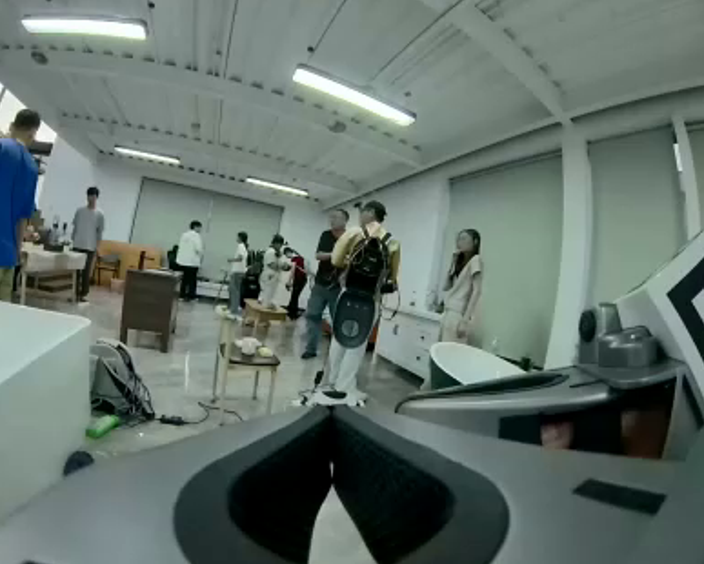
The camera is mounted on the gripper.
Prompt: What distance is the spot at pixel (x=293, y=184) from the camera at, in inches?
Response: 193.5 in

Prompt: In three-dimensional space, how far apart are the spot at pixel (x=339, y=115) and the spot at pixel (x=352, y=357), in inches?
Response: 106.0 in

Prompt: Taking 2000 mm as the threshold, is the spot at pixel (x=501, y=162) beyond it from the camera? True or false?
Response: true

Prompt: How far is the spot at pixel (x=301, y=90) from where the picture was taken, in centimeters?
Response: 251.3 cm

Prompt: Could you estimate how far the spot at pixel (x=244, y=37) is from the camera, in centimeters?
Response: 176.3 cm

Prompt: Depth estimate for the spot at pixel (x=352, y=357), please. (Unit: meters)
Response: 2.298 m

